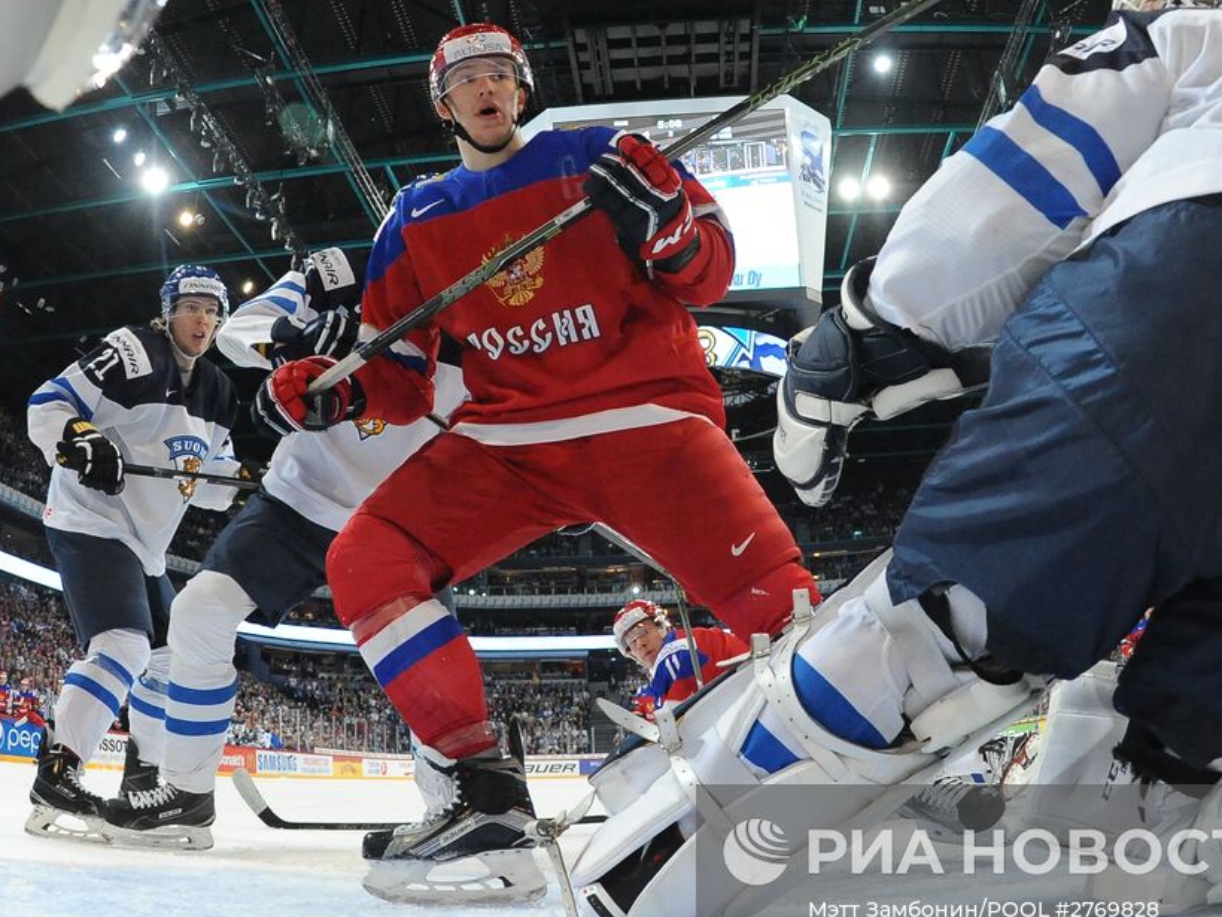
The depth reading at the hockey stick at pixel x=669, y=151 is 2.97 metres.
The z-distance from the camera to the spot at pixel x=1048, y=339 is 1.70 metres.
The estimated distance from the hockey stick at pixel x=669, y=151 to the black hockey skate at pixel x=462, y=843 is 1.30 metres.
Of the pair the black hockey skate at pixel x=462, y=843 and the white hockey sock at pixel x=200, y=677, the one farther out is the white hockey sock.
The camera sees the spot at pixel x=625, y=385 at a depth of 2.73 metres.
